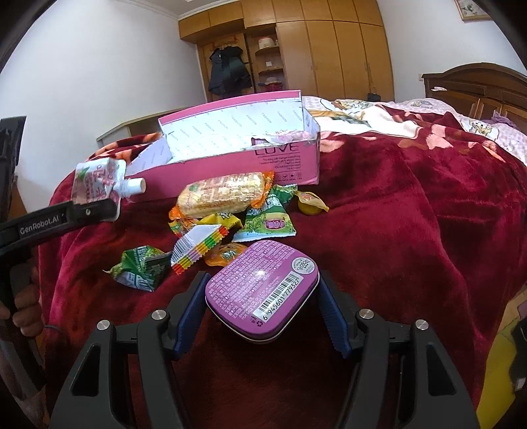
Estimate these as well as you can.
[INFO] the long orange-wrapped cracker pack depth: 0.180 m
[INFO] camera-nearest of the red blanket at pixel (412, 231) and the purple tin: the purple tin
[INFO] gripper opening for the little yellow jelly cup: 0.023 m
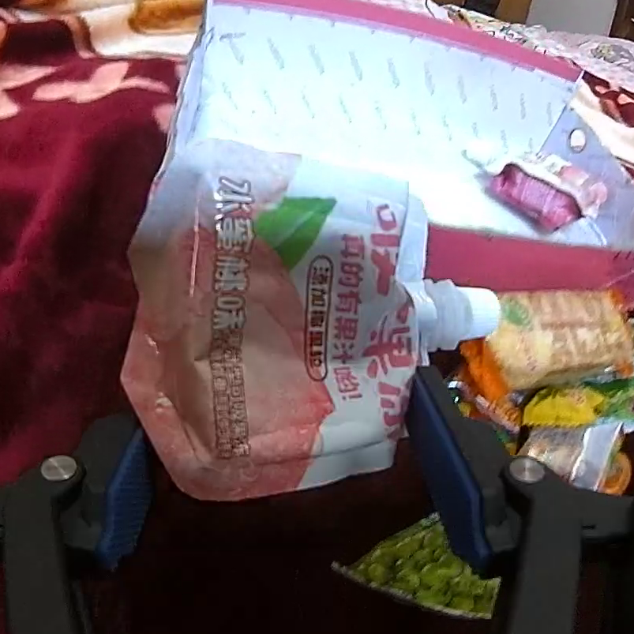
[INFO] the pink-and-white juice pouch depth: 0.095 m
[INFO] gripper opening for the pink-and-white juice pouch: 0.062 m
